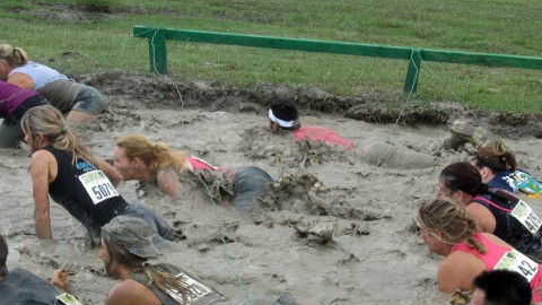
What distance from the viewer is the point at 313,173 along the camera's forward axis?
720 inches

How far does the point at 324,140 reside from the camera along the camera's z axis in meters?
19.8

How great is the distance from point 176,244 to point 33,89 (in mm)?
7051

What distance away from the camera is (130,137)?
15.1 m

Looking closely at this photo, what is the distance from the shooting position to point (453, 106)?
23.1 metres

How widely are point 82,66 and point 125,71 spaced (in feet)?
2.29

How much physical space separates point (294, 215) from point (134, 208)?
1940 mm

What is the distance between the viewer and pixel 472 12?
40.0 metres

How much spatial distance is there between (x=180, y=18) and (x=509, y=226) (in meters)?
22.7

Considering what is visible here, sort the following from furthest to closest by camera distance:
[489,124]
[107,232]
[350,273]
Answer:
[489,124], [350,273], [107,232]

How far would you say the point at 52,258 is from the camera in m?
13.7

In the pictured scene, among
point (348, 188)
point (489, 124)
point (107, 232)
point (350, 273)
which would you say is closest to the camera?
point (107, 232)

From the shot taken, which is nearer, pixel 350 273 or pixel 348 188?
pixel 350 273

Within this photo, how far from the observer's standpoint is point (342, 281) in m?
13.0

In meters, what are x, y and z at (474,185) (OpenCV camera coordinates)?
(1.48, 0.24, 13.45)

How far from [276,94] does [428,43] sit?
9.96m

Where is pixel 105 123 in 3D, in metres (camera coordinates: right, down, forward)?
(-1.88, -0.33, 21.02)

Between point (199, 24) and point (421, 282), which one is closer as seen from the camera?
point (421, 282)

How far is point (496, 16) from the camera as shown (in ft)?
129

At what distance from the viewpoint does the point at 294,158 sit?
1910 centimetres

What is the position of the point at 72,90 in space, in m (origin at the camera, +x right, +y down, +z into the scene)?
(-2.25, -0.70, 21.00)

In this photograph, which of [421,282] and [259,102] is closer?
[421,282]

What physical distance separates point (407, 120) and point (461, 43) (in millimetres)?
10235
